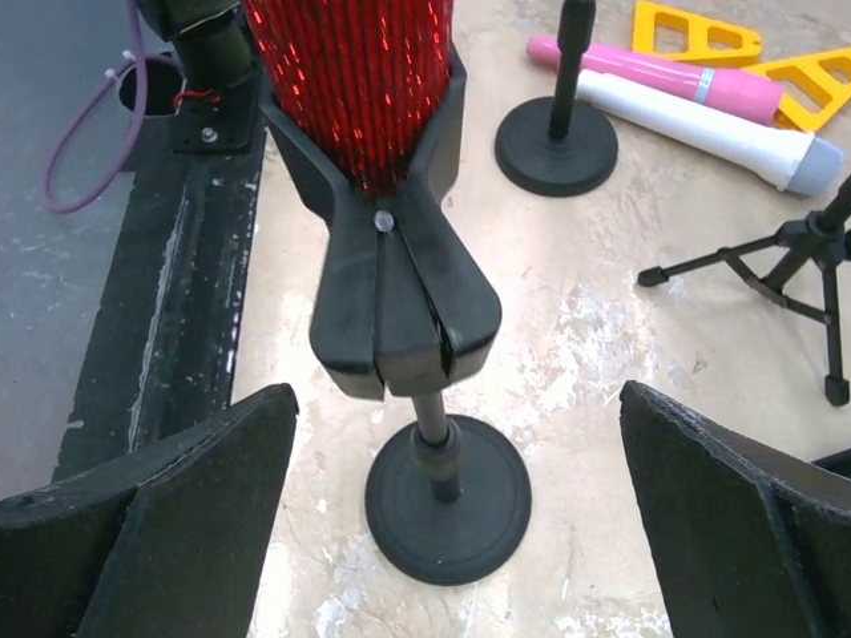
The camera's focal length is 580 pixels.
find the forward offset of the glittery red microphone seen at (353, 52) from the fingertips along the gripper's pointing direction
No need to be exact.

Approx. 2 centimeters

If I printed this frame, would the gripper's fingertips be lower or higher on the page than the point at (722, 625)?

Higher

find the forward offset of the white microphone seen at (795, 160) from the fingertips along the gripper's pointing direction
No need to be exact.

Approx. 33 centimeters

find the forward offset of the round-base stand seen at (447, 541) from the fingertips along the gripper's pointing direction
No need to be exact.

Approx. 7 centimeters

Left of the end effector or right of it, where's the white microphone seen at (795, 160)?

Right

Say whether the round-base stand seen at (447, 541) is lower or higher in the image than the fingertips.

Lower

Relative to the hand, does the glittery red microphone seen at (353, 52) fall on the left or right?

Left

